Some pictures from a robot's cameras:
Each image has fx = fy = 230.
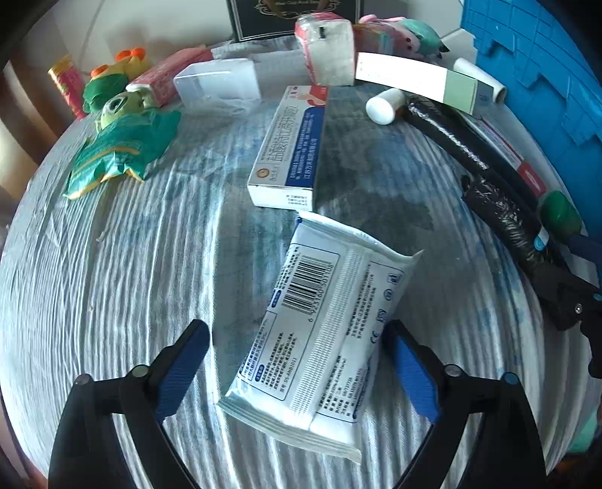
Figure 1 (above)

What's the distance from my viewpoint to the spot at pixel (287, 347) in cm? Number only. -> 9
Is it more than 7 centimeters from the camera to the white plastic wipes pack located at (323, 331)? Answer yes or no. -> Yes
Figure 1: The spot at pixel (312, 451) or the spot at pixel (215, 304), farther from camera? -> spot at pixel (215, 304)
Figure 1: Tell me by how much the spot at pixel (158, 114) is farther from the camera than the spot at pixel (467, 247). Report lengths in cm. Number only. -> 4
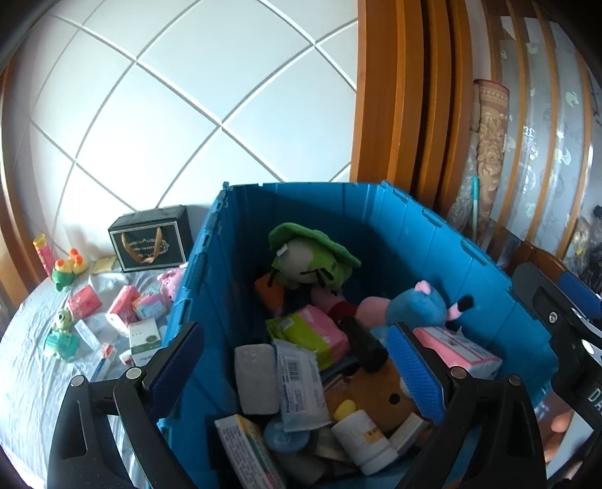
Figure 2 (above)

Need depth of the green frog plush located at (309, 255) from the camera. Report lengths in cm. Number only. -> 43
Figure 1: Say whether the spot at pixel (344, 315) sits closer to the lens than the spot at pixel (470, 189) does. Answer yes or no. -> Yes
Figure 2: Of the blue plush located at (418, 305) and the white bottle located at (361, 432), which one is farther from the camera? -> blue plush
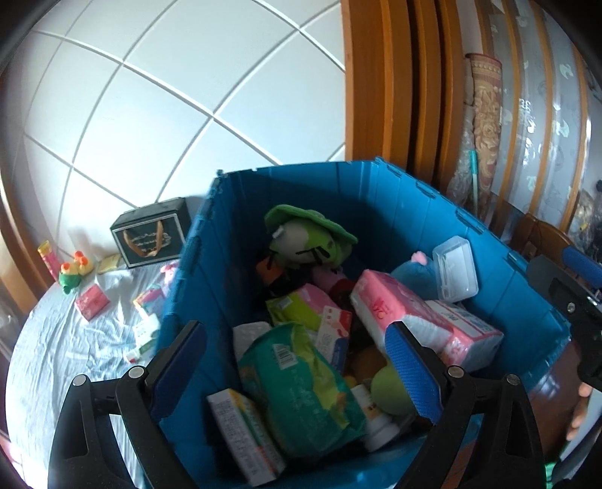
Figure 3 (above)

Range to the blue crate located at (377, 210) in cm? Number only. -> 54
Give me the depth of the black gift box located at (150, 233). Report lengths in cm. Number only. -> 63
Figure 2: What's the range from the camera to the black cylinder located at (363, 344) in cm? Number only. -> 28
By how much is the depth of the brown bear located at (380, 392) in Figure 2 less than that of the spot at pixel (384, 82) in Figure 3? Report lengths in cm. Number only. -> 31
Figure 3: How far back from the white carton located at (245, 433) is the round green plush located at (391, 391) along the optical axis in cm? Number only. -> 6
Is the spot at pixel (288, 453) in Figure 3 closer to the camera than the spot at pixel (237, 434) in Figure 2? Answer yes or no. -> No
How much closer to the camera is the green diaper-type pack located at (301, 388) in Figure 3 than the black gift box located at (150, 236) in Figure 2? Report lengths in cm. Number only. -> 43
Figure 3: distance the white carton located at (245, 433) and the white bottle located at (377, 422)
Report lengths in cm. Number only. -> 14
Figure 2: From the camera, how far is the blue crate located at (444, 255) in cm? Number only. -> 33
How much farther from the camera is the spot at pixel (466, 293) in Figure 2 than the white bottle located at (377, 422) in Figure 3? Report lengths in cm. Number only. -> 10
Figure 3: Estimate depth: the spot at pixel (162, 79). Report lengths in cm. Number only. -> 47
